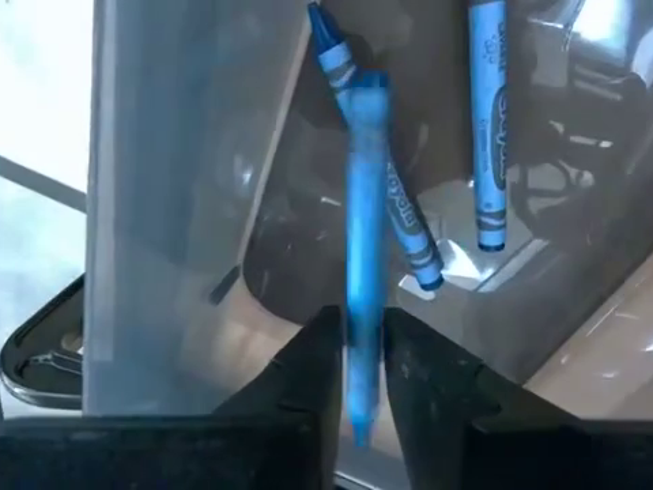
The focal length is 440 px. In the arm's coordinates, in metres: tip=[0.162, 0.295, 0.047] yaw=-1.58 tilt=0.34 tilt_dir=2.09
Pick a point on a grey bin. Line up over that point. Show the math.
Grey bin: pixel (592, 177)
Where the gripper would land: (364, 325)
Gap right in the picture: about 0.055 m
Gap up in the picture: about 0.026 m
Picture right, in the arm's axes = (cos(yaw), sin(yaw)) = (cos(-1.58), sin(-1.58)) = (-0.009, -1.000)
Picture up, in the arm's axes = (-sin(yaw), cos(yaw)) = (1.000, -0.009)
Move = gap right * picture right + gap up * picture up = 0.055 * (-0.009, -1.000) + 0.026 * (1.000, -0.009) = (0.026, -0.055) m
Goal = tip + move = (0.162, 0.295) + (0.026, -0.055) = (0.188, 0.240) m
Distance to move = sqrt(0.026^2 + (-0.055)^2) = 0.061 m
Lined up before moving (within 0.02 m)? 0.061 >= 0.02, so no
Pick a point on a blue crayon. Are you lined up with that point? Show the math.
Blue crayon: pixel (363, 259)
Where the gripper would land: (364, 325)
Gap right in the picture: about -0.001 m
Gap up in the picture: about 0.020 m
Picture right, in the arm's axes = (cos(yaw), sin(yaw)) = (cos(-1.58), sin(-1.58)) = (-0.009, -1.000)
Picture up, in the arm's axes = (-sin(yaw), cos(yaw)) = (1.000, -0.009)
Move = gap right * picture right + gap up * picture up = -0.001 * (-0.009, -1.000) + 0.020 * (1.000, -0.009) = (0.020, 0.001) m
Goal = tip + move = (0.162, 0.295) + (0.020, 0.001) = (0.182, 0.296) m
Distance to move = sqrt(0.020^2 + 0.001^2) = 0.02002 m
Lined up (within 0.02 m)? 0.02002 >= 0.02, so no
